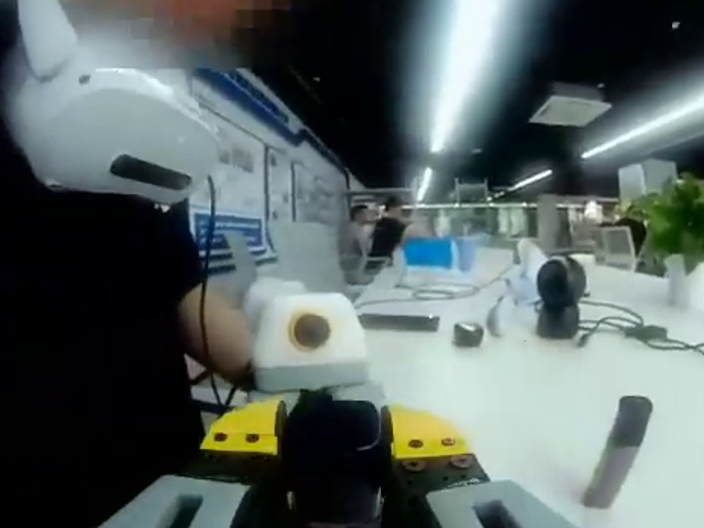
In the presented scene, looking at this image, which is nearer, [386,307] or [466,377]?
[466,377]

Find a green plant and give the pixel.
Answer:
(698, 219)

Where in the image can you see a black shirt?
(14, 380)

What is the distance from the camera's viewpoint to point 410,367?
1.371 ft

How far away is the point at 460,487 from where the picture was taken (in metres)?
0.06

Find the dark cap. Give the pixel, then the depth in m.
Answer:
[336,463], 0.076 m

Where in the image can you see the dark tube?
[618,448]

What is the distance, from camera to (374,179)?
226.31 inches

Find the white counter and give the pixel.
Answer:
[531, 410]

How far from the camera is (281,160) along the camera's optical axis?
10.322ft

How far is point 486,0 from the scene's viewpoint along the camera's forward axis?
159.0 cm

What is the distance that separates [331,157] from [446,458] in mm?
5127

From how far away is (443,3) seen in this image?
1.72 metres

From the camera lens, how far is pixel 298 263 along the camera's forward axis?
131.2 cm

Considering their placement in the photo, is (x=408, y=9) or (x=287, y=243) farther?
(x=408, y=9)

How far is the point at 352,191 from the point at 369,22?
364.1 cm

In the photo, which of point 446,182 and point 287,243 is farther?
point 446,182

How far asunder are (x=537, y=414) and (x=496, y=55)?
3.18 m

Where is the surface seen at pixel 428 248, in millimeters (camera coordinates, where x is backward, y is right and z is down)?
(-1405, 342, -70)

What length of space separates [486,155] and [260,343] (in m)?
5.71

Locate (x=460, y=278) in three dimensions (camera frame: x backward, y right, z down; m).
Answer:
(-1.133, 0.398, 0.055)

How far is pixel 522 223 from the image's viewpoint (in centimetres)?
477.3
